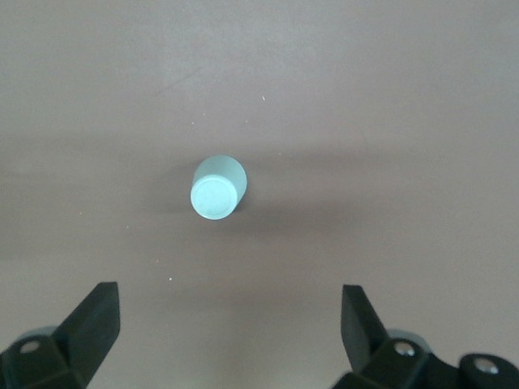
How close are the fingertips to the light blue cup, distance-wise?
Roughly 289 mm.
